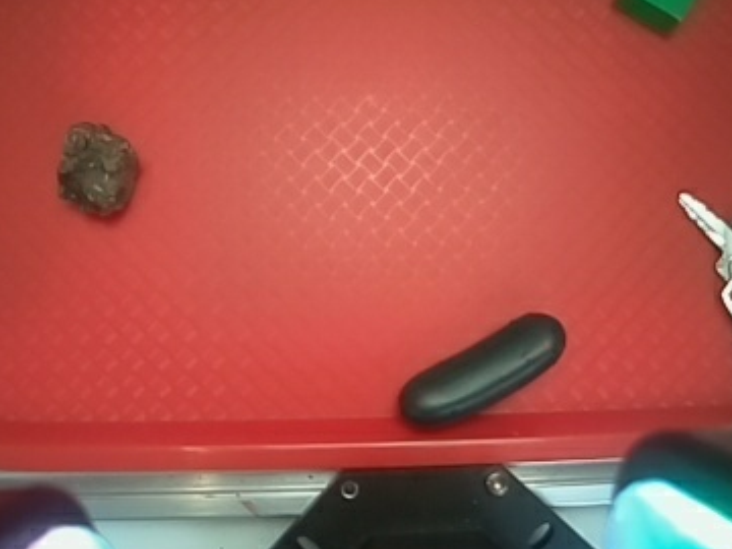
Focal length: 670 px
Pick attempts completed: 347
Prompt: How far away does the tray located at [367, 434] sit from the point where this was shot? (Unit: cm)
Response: 28.1 centimeters

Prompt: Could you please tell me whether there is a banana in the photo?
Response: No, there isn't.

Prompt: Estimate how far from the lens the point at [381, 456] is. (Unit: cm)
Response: 27.5 centimeters

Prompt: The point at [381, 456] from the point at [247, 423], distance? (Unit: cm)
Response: 6.0 centimeters

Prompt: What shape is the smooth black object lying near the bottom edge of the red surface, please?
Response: Elongated with rounded ends

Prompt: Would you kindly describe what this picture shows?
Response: A red textured surface holds a rough brown lump, a smooth black elongated object, part of a silver key and the corner of something green, with parts of a gripper visible along the bottom edge.

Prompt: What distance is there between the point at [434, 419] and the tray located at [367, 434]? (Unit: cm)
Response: 2.9 centimeters

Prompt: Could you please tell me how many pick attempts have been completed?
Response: 347 pick attempts

